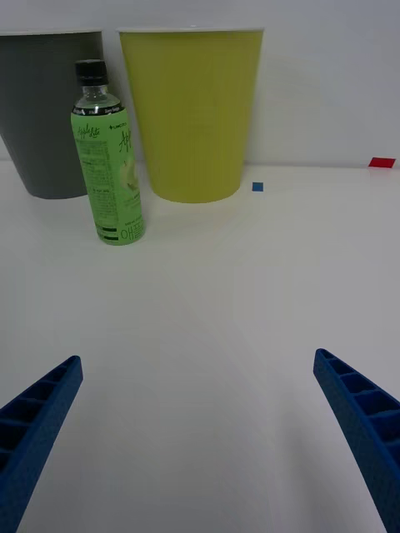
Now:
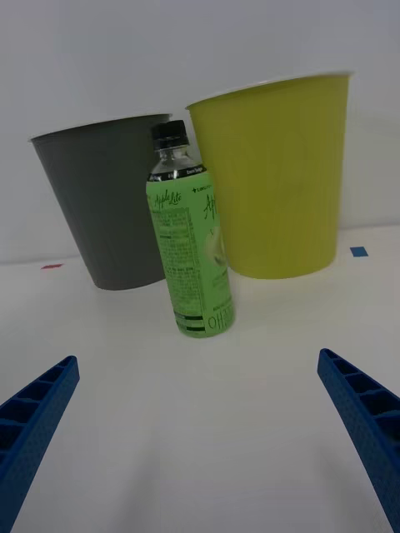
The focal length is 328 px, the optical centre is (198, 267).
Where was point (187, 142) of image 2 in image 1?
[106, 83]
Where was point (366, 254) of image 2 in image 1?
[262, 190]
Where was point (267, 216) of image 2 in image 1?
[181, 150]
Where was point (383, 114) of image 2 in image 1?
[300, 64]
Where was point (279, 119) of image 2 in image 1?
[194, 66]
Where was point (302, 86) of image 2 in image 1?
[216, 39]
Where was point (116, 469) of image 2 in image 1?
[42, 326]
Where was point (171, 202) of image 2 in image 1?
[91, 135]
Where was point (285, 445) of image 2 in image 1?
[155, 316]
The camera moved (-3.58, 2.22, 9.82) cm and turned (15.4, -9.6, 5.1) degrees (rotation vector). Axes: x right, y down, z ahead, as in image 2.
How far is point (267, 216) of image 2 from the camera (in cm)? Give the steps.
In image 1: (181, 150)
Lens distortion: small
With the camera's turn undone = (181, 150) rotated by (-15.4, 9.6, -5.1) degrees = (230, 242)
Parallax in x = 230 − 267 = -37 px
Pixels from centre = 230 − 198 = 32 px
Depth = (focal length × move right − pixels from centre × move ahead) ÷ parallax = (328 × (-3.58) − 32 × 9.82) ÷ (-37) = (-1174.24 − 314.24) ÷ (-37) = -1488.48 ÷ (-37) = 40.2 cm
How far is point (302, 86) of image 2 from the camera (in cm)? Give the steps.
In image 1: (216, 39)
Lens distortion: small
With the camera's turn undone = (216, 39) rotated by (-15.4, 9.6, -5.1) degrees = (252, 146)
Parallax in y = 146 − 86 = 60 px
Pixels from centre = 146 − 267 = -121 px
Depth = (focal length × move down − pixels from centre × move ahead) ÷ parallax = (328 × 2.22 − (-121) × 9.82) ÷ 60 = (728.16 − (-1188.22)) ÷ 60 = 1916.38 ÷ 60 = 31.9 cm
